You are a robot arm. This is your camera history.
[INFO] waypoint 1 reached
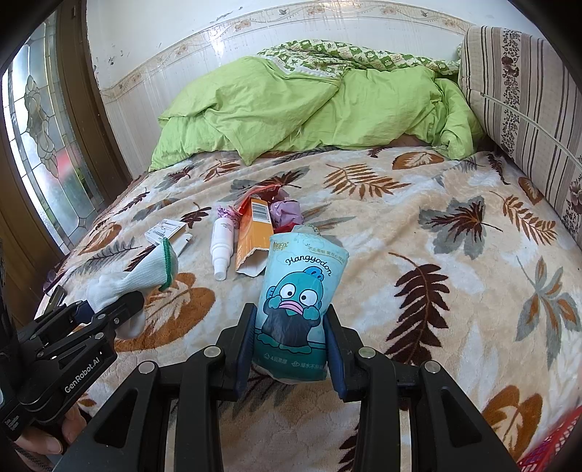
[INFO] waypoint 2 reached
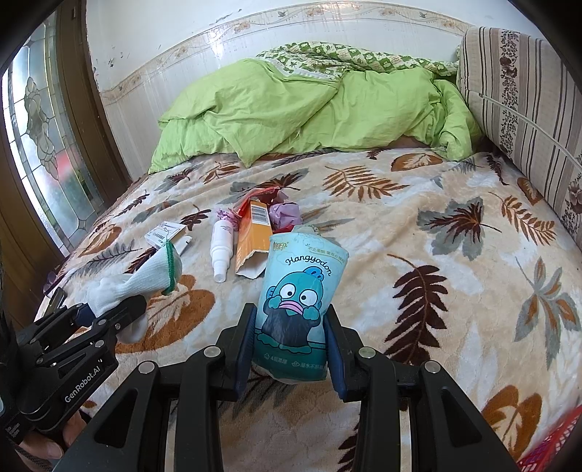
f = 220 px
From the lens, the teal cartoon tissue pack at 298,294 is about 10.3 cm away.
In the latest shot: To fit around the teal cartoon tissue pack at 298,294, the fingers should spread 3.3 cm.
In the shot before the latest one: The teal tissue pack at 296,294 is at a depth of 10.3 cm.
